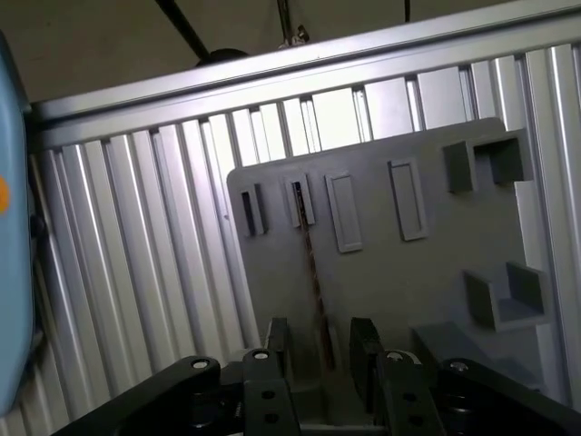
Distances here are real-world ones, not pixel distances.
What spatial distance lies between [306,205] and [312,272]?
0.052m

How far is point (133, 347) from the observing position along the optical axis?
11.45 inches

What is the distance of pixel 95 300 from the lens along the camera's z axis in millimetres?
289

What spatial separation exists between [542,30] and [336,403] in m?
0.318

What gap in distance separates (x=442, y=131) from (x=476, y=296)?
0.396 ft

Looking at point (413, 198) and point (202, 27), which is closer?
point (413, 198)

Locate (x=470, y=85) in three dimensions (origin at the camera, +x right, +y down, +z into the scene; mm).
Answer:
(133, -100, 263)

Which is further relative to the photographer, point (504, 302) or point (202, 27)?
point (202, 27)

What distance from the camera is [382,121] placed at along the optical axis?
26.6cm

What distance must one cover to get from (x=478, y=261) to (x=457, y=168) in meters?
0.075

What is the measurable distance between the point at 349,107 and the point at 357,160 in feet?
0.135

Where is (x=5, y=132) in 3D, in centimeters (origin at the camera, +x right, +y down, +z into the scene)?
(-19.3, -6.1, 24.0)

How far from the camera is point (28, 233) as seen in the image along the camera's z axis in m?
0.256

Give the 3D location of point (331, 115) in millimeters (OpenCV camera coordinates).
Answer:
(30, -79, 268)

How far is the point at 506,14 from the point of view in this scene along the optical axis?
25.5 cm

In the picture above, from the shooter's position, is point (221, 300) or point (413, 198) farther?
point (221, 300)

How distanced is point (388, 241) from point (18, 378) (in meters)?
0.294

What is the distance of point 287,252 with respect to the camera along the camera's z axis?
270mm

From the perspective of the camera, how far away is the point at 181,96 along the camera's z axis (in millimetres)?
278

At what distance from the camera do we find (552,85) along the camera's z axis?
0.259 m

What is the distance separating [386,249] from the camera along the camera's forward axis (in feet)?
0.873
